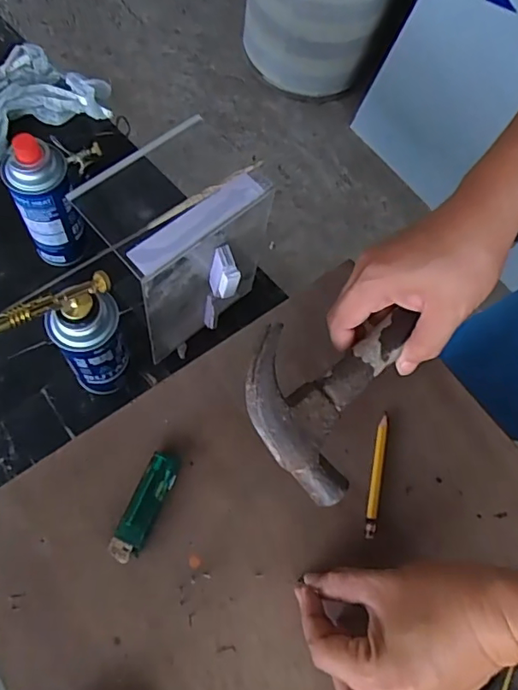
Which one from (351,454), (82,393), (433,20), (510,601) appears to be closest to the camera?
(510,601)

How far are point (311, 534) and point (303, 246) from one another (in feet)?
3.458

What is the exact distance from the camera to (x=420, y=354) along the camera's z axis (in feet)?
1.286

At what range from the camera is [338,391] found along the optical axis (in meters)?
0.386

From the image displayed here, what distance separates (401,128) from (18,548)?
54.54 inches

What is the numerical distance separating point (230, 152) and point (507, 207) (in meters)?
1.229

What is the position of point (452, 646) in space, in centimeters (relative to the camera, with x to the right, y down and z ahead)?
(11.1, 17.4, 33.1)

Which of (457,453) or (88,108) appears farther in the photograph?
(88,108)

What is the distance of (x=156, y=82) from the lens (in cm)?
147.2

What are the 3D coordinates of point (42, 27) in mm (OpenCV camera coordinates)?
(-633, -928, 1495)

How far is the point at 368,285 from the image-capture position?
0.375 metres

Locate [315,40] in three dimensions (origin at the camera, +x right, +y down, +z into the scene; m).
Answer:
(0.144, -0.774, 1.336)

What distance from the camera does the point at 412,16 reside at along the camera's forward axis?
1.246 m

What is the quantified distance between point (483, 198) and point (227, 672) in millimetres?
371

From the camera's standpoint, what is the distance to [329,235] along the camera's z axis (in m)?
1.425

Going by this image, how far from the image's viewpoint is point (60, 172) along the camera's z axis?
55.4cm

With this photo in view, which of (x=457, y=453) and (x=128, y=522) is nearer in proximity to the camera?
(x=128, y=522)

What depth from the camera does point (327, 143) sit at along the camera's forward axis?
1499mm

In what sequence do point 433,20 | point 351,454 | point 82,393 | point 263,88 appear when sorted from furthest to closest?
point 263,88 > point 433,20 > point 82,393 > point 351,454

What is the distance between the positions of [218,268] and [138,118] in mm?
1170

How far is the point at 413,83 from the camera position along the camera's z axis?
1.367m

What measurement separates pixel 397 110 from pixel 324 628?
4.436 feet

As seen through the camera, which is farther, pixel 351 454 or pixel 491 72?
pixel 491 72
